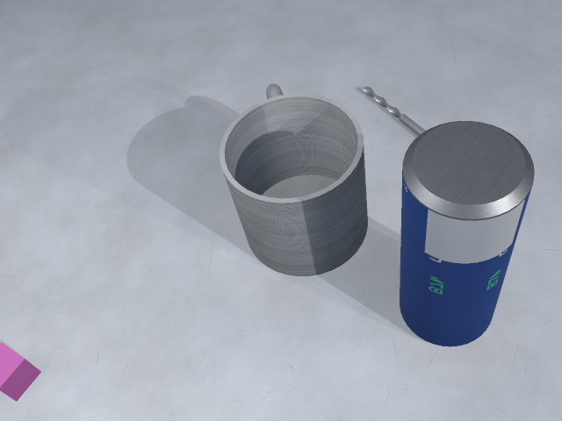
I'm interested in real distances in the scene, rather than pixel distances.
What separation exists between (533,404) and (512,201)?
0.139 metres

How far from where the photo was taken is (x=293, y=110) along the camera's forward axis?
37.8 centimetres

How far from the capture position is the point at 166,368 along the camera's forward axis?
36.3 centimetres

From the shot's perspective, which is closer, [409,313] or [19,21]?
[409,313]

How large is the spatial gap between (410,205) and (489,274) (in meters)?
0.055

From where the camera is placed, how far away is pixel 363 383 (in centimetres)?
34.1

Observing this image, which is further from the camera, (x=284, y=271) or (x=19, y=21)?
(x=19, y=21)

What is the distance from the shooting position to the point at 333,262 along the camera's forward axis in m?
0.380

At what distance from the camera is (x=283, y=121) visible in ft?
1.262

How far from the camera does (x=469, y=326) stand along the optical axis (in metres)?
0.322

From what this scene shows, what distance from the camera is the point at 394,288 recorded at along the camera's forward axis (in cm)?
37.2

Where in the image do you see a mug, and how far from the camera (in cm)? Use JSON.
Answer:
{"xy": [298, 165], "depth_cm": 42.0}

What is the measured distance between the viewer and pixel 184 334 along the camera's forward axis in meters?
0.375

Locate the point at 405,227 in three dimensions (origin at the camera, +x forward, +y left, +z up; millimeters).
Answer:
(281, -57, -8)

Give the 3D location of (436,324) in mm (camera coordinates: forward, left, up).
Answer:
(322, -82, -60)

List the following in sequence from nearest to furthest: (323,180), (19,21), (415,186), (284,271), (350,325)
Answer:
(415,186) → (350,325) → (284,271) → (323,180) → (19,21)

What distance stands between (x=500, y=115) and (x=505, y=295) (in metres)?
0.145

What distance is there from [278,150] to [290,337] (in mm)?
122
